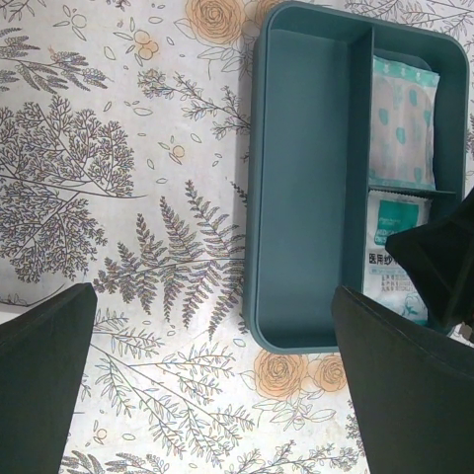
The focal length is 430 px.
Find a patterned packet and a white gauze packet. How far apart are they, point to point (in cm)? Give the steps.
Patterned packet: pixel (403, 83), depth: about 30.4 cm
White gauze packet: pixel (398, 211), depth: about 30.3 cm
Offset in the image plane: about 9.3 cm
Depth offset = 30.4 - 30.3 = 0.1 cm
Total distance = sqrt(offset in the image plane^2 + depth offset^2) = sqrt(9.3^2 + 0.1^2) = 9.3 cm
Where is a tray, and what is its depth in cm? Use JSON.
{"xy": [319, 43], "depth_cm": 29.1}
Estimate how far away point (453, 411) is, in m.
0.07
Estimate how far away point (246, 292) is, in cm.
26.7
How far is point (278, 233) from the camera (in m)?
0.28
